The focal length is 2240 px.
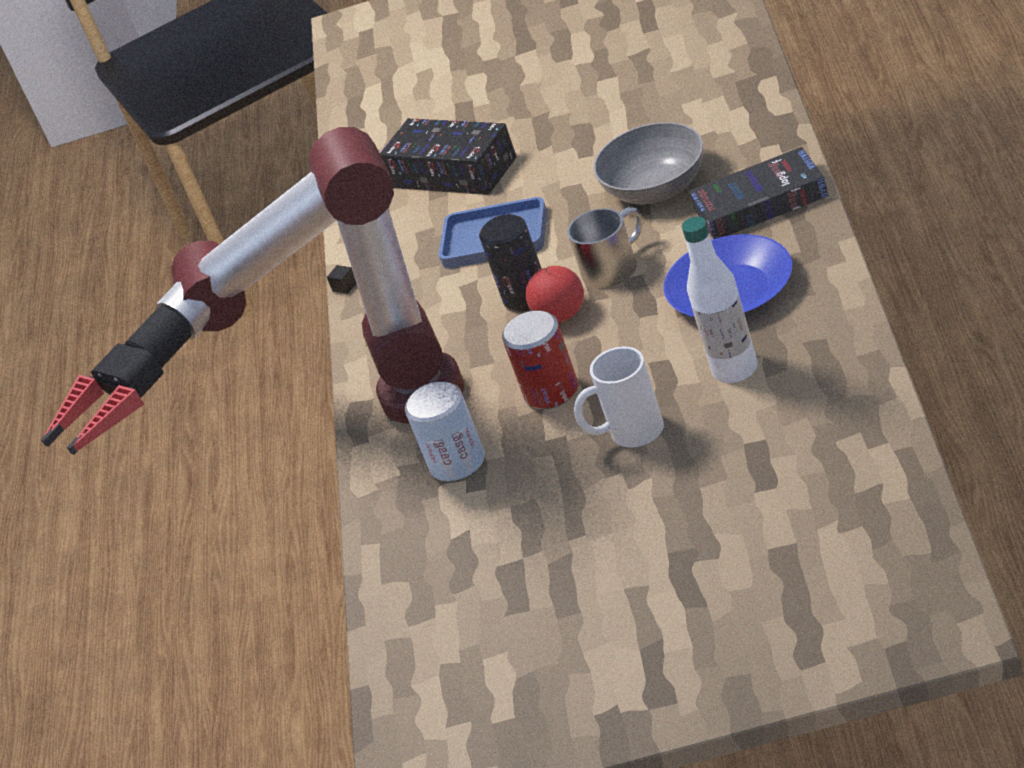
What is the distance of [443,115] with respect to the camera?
350.2 cm

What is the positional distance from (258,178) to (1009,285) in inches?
69.46

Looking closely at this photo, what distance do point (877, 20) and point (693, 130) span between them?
1.685 metres

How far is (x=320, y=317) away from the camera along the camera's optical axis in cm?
447.6

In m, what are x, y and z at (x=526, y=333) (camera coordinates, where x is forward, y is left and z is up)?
(2.835, -0.018, 0.064)

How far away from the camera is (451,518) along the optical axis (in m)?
2.777

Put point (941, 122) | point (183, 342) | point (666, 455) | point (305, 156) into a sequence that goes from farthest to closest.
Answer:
point (305, 156) → point (941, 122) → point (183, 342) → point (666, 455)

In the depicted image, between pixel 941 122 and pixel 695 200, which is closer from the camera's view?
pixel 695 200

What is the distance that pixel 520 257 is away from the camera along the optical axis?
9.852ft

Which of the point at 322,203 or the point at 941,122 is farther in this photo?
the point at 941,122

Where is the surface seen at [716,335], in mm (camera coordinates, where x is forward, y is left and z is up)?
(2776, -253, 60)

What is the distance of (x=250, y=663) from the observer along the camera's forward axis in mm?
3771

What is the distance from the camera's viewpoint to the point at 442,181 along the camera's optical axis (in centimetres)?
332.2

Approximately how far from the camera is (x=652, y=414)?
2.765 meters

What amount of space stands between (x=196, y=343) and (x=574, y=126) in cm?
140.1

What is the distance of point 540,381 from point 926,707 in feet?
2.850

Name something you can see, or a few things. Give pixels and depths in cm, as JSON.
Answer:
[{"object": "mug", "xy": [622, 398], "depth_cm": 273.2}]

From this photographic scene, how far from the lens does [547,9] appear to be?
366.1 centimetres
